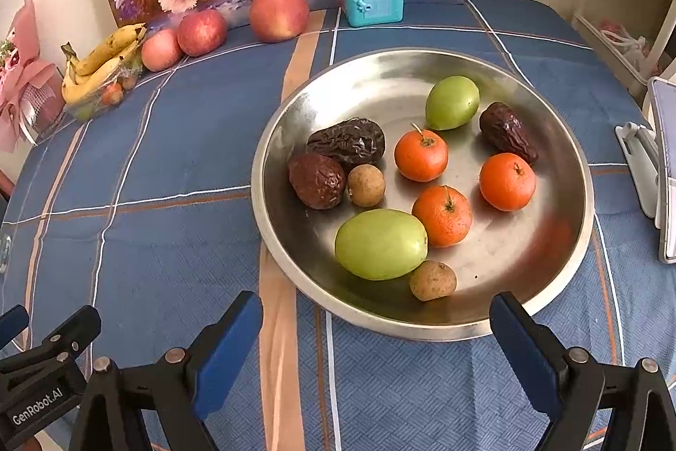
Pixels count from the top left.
<question>If a lid made to fit the green fruit @ (381, 243) were put over the small tan fruit @ (432, 280), would it be too small?</question>
<answer>no</answer>
<question>If the photo is rotated 90 degrees clockwise, which ends up farther left: the small orange @ (442, 209) or the small tan fruit @ (432, 280)?</question>
<answer>the small tan fruit</answer>
<question>If a report wrongly lists one of the metal dish @ (529, 252) or the small tan fruit @ (432, 280) as the smaller, which one does it list?</question>
<answer>the metal dish</answer>
<question>If told to leave out the wider object, which of the metal dish @ (529, 252) or the green fruit @ (381, 243) would you keep?</question>
<answer>the green fruit</answer>
